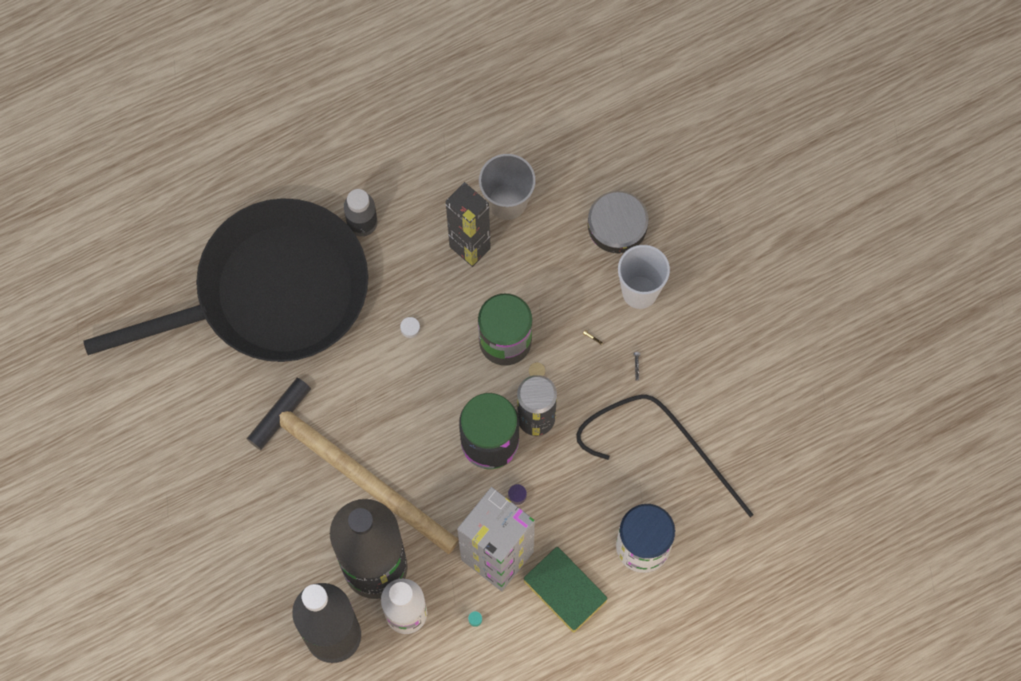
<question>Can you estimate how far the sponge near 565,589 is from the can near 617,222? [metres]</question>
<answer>0.53</answer>
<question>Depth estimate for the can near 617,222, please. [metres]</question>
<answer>3.18</answer>
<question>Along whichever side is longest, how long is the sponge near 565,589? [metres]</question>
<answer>0.10</answer>
